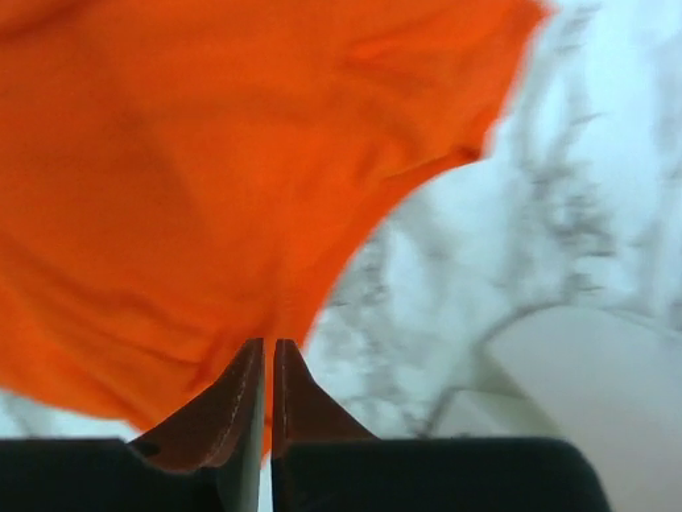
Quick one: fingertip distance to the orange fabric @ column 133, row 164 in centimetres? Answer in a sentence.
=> I'd put it at 9.9 cm.
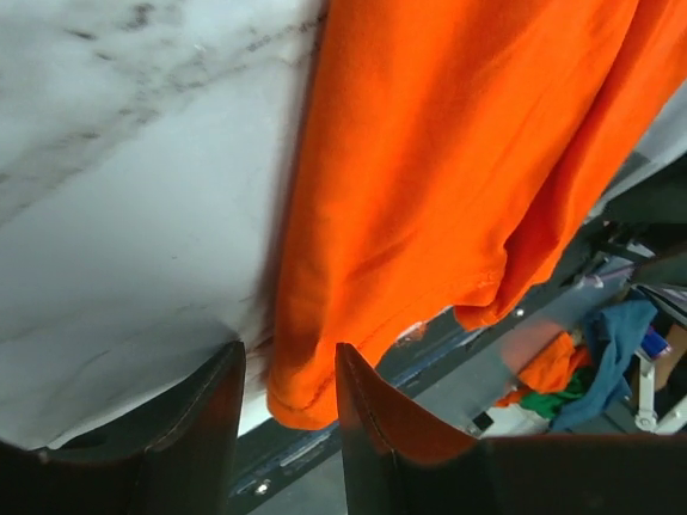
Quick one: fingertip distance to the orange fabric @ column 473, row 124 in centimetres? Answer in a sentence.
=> I'd put it at 8.4 cm.
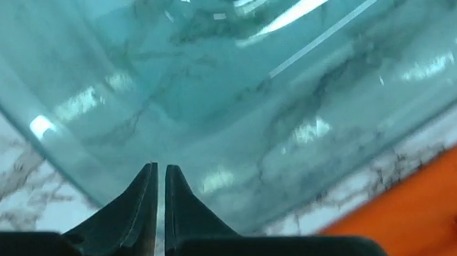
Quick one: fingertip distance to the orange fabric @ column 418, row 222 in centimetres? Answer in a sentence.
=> I'd put it at 22.3 cm.
